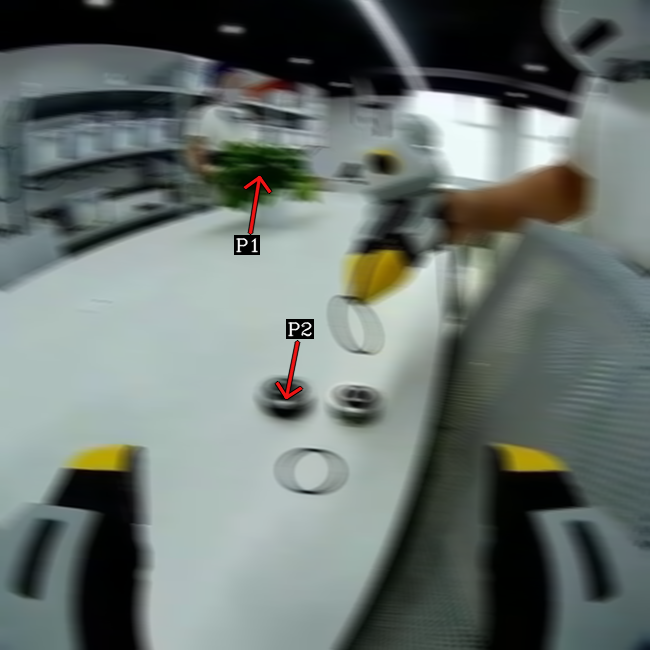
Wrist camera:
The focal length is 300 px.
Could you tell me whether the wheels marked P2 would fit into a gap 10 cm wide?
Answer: yep
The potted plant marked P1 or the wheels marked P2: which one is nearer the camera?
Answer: the wheels
